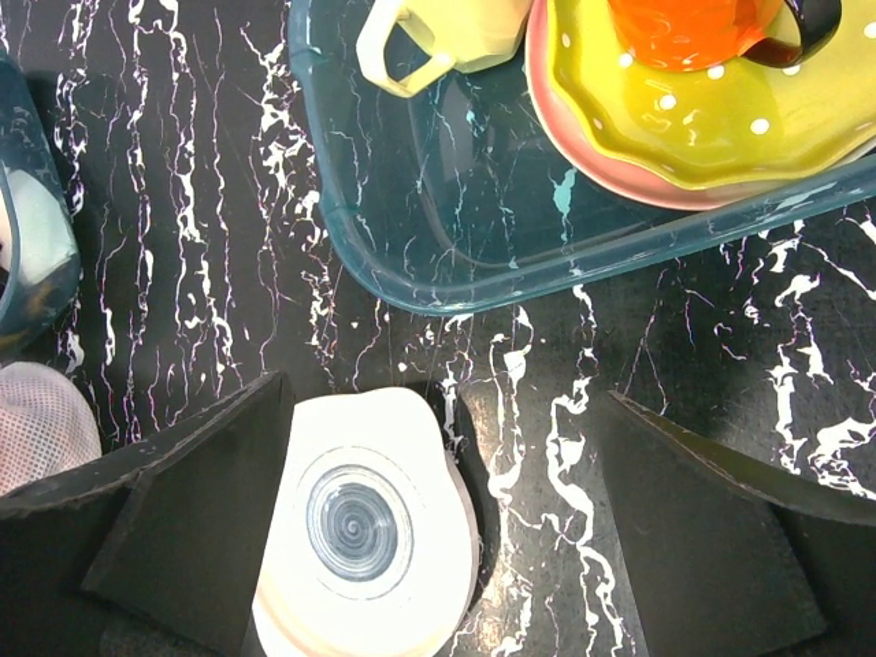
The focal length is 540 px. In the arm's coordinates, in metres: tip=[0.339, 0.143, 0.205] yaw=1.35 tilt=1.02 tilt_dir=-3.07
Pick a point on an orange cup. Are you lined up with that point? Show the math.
Orange cup: pixel (674, 34)
Where the gripper would land, going straight down: (578, 391)
Offset right in the image ≈ 0.063 m
Offset up in the image ≈ 0.165 m
Image right, in the arm's axes = (cos(yaw), sin(yaw)) = (cos(1.35), sin(1.35)) = (0.219, 0.976)
Image up, in the arm's axes = (-sin(yaw), cos(yaw)) = (-0.976, 0.219)
Move = offset right × image right + offset up × image up = 0.063 × (0.219, 0.976) + 0.165 × (-0.976, 0.219) = (-0.147, 0.098) m
Target = tip + move = (0.339, 0.143) + (-0.147, 0.098) = (0.192, 0.241) m
Length of the move = √((-0.147)² + 0.098²) = 0.177 m
Lined up (within 0.02 m)? 0.177 ≥ 0.02, so no
